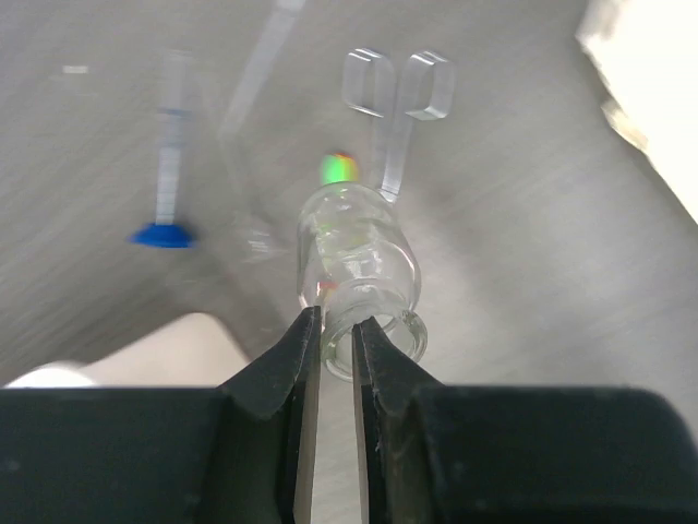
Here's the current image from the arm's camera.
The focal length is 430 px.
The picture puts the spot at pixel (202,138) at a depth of 39.3 cm.
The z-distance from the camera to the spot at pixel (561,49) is 31.7 cm.
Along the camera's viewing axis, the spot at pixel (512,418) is 3.3 cm out.
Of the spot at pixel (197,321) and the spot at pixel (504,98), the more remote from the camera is the spot at pixel (197,321).
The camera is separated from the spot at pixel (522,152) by 34.0 cm.
